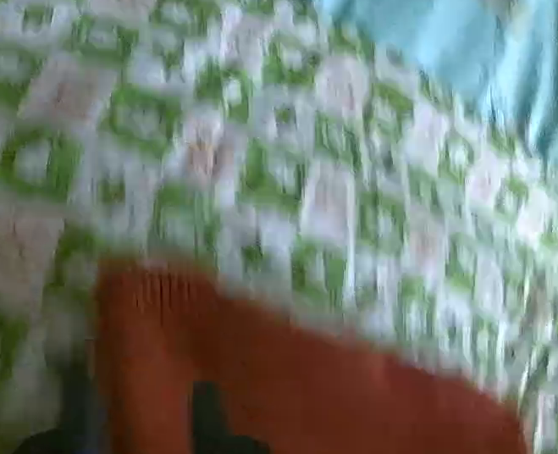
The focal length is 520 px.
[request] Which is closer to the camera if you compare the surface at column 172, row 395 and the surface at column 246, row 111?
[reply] The surface at column 172, row 395.
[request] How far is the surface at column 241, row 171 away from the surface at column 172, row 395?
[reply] 150 mm.
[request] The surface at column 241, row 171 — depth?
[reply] 278 mm.
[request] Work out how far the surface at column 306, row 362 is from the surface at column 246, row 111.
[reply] 158 mm.
